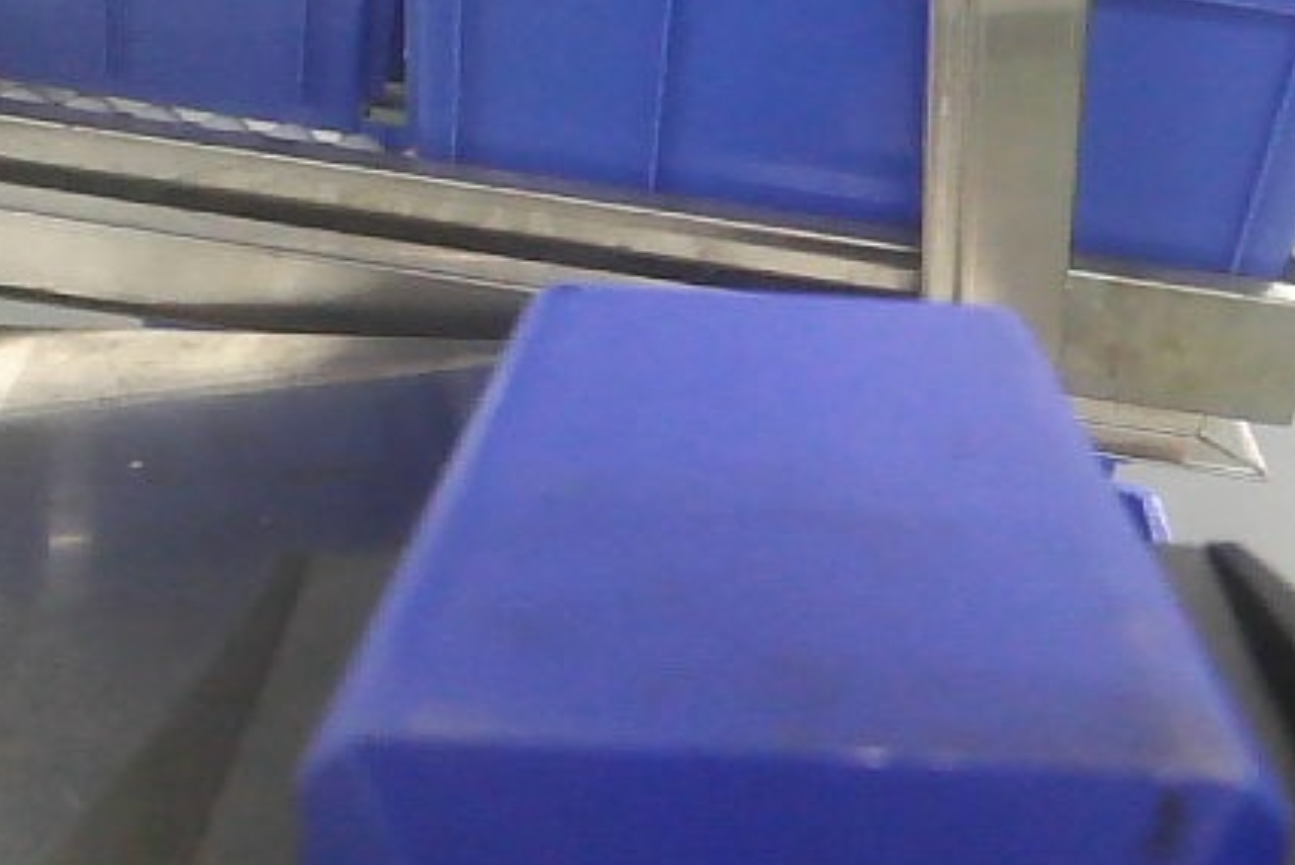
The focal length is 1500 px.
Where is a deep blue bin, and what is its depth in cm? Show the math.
Pixel: (780, 687)
Opposite edges: (359, 654), (1202, 654)
Size in the image = 1202 - 359 = 843 px
Real size ~ 4.2 cm
Depth = focal length * real size / size in the image = 1500 * 4.2 / 843 = 7.5 cm
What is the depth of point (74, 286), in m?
0.709
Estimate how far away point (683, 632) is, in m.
0.077
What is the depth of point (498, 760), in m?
0.069
